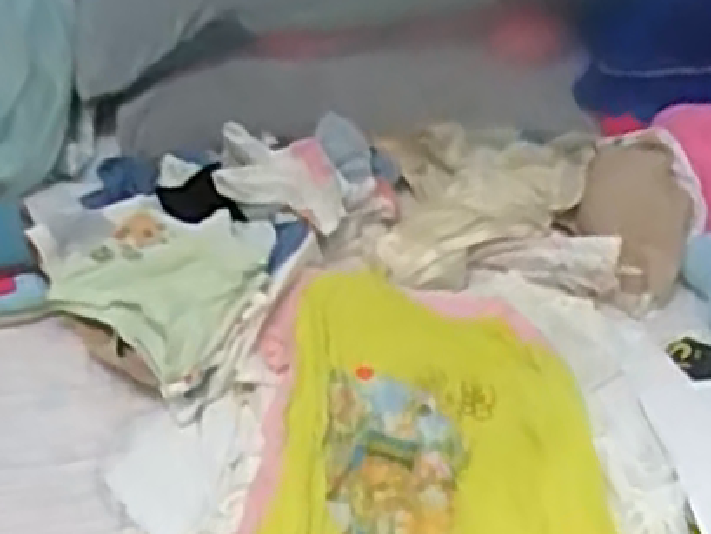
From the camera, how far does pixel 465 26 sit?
1573mm

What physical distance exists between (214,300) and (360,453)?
0.234 m

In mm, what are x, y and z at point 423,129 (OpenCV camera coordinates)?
(88, -178, 1561)

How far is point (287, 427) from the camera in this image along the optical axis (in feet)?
3.982

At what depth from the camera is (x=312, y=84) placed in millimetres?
1567

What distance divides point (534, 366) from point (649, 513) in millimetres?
227

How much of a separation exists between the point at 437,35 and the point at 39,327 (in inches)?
25.56

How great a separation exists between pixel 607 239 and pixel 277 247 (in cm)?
39.3

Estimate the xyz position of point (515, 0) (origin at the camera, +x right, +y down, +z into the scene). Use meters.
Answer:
(0.207, -0.343, 1.570)

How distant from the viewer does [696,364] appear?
1329 mm

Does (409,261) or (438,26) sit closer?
(409,261)

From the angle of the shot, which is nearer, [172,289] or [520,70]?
[172,289]

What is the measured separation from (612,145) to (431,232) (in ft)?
0.853

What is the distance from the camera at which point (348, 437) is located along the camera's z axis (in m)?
1.222

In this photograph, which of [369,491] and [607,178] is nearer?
[369,491]

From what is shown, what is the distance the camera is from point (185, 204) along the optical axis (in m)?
1.420

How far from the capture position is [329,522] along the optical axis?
1143mm

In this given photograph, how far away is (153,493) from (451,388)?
0.343 m

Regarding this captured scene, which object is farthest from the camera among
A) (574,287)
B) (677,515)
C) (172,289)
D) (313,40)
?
(313,40)

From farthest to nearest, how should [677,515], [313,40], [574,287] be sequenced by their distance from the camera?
[313,40]
[574,287]
[677,515]

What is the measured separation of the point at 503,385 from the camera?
127.7cm

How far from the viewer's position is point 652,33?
153.1cm

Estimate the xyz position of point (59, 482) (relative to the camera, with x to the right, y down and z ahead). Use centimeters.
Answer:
(-31.3, 22.8, 120.1)
